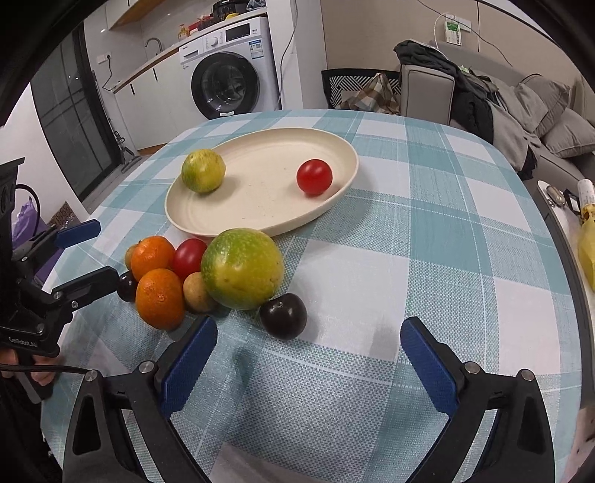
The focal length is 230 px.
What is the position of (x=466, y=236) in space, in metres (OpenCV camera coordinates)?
(0.135, -0.017, 0.160)

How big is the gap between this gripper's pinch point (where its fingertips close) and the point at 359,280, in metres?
0.043

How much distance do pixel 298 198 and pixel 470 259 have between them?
157 millimetres

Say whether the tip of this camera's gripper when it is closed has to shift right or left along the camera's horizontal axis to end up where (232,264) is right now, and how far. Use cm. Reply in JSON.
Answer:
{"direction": "left", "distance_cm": 3.8}

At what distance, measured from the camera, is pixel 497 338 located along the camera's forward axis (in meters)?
0.106

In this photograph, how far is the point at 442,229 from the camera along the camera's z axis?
168mm

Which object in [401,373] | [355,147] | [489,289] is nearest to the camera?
[401,373]

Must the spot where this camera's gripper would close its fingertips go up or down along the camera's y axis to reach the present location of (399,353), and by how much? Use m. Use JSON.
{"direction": "down", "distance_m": 0.019}

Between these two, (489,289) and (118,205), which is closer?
(489,289)

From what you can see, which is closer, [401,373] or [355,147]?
[401,373]

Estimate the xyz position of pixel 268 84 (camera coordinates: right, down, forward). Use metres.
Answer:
(-0.209, -0.903, 0.928)

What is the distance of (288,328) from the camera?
11.5cm

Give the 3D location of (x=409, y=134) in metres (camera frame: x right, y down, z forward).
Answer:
(0.157, -0.191, 0.293)

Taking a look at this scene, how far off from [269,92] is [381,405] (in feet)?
4.308

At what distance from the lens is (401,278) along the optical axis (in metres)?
0.145

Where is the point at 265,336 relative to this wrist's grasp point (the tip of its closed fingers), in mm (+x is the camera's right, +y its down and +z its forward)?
(-27, 11, 1)

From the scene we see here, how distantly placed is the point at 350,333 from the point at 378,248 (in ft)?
0.223

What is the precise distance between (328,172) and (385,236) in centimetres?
7.1

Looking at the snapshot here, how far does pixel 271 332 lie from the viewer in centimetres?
11.7

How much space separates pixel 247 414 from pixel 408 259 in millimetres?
146

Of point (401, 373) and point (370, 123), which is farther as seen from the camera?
point (370, 123)

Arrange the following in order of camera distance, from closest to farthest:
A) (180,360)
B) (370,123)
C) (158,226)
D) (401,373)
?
1. (180,360)
2. (401,373)
3. (158,226)
4. (370,123)

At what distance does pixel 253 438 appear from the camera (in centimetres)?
9.1

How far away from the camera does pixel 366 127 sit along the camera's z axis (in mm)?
312

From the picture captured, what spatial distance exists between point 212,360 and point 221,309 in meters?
0.036

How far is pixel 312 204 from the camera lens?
19.2 cm

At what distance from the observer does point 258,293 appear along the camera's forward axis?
11.3 centimetres
